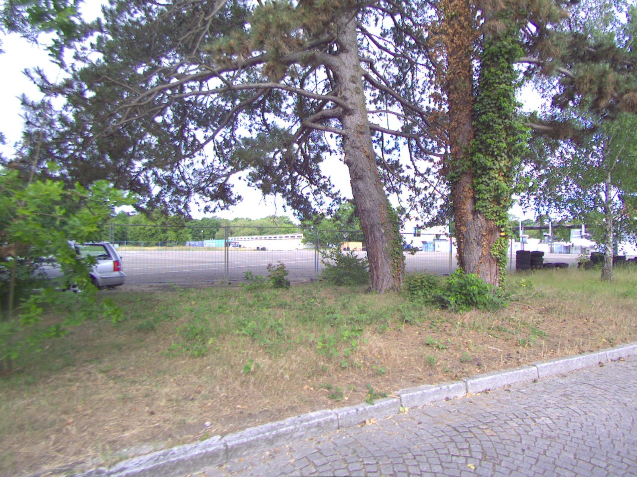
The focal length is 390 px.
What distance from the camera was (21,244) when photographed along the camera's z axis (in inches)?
126

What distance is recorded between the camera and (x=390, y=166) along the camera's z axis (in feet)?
44.4

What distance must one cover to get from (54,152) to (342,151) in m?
5.71

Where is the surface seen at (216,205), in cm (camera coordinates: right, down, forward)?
(-373, -118, 1462)

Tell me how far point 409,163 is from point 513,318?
744 cm

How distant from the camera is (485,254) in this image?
732 centimetres

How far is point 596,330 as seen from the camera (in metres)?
6.14

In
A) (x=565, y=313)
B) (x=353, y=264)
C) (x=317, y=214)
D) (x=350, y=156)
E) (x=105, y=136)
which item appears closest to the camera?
(x=565, y=313)

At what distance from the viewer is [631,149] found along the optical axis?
12.5m

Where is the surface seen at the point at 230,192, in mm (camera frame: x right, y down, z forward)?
(-3104, -1569, 14108)

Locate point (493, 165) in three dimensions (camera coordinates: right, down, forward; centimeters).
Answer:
(328, -131, 719)

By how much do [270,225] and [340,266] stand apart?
296cm

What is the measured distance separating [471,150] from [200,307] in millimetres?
5871

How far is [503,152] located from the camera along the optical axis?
23.6 feet

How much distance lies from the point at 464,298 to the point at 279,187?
11469 mm

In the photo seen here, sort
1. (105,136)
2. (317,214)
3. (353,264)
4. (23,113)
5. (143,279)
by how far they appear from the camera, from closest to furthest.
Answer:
1. (23,113)
2. (105,136)
3. (353,264)
4. (143,279)
5. (317,214)

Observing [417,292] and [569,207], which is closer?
[417,292]

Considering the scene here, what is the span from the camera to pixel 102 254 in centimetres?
1058

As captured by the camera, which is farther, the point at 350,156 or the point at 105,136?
the point at 350,156

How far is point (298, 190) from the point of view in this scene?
657 inches

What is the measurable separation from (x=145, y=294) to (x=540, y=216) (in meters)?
14.5

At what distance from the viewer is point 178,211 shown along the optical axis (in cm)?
1288

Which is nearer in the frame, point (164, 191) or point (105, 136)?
point (105, 136)
